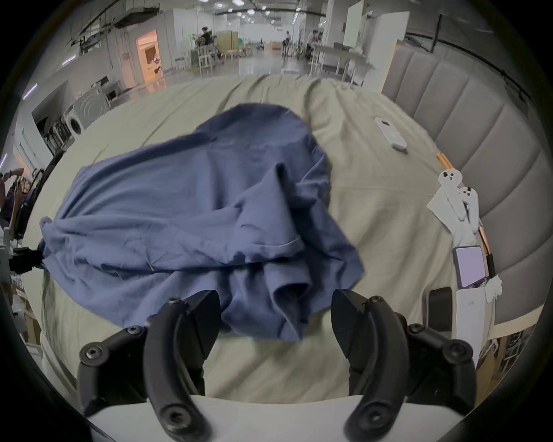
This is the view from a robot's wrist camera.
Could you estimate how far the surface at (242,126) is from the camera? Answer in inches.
9.8 inches
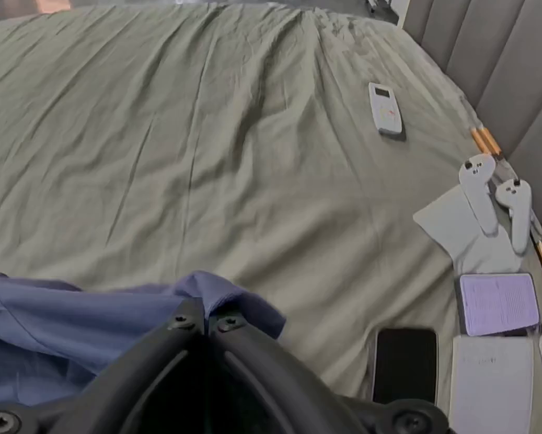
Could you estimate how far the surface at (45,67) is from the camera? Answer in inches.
17.7 inches
